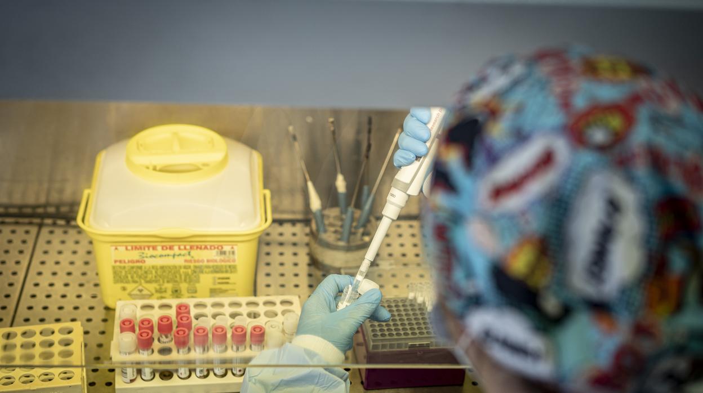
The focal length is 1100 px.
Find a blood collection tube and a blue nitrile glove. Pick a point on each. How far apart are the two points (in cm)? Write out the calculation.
Blood collection tube: at (145, 351), depth ≈ 124.4 cm
Blue nitrile glove: at (342, 318), depth ≈ 121.0 cm
Difference in the image plane ≈ 22.8 cm
Depth difference = 124.4 − 121.0 = 3.4 cm
Distance = √(difference in the image plane² + depth difference²) = √(22.8² + 3.4²) = 23.1 cm
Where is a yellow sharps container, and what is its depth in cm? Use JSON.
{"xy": [176, 214], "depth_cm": 126.6}
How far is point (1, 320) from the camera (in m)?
1.256
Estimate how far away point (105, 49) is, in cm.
89.9
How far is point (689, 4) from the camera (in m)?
0.917
